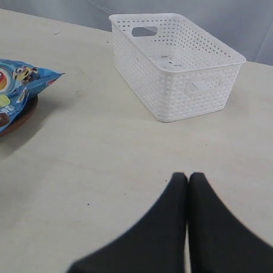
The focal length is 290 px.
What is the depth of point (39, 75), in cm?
37.4
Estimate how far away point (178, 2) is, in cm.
97.0
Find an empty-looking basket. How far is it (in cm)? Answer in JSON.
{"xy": [169, 88], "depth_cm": 38.4}
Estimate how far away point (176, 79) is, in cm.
37.6
